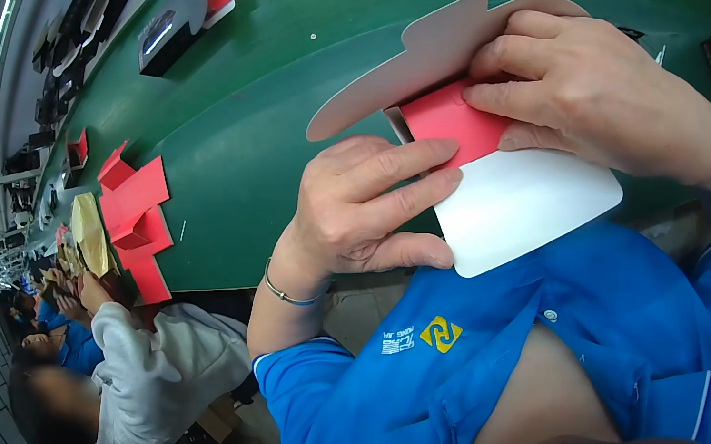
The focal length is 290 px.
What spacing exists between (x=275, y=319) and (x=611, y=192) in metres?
0.277

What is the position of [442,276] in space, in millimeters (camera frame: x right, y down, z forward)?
(74, 46, 238)

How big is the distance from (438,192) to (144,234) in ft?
2.020

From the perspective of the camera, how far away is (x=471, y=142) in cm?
16.2

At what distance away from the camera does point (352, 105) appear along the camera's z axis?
16.8cm

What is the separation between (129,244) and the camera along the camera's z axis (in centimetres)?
55.5

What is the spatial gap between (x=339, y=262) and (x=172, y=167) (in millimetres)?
443

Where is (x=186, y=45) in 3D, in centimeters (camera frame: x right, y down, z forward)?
(-31.3, -32.1, 39.3)

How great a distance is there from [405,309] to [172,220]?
47.1 cm

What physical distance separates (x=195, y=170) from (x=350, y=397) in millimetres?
421

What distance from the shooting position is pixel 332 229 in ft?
0.506

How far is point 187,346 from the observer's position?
0.568 m

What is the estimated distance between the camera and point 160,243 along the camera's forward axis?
1.644 feet

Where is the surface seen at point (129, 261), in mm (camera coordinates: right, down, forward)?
(-568, 101, 564)

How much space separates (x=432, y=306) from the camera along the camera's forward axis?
0.723ft

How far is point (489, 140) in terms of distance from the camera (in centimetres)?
15.8

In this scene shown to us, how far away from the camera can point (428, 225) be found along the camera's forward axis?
6.48 inches
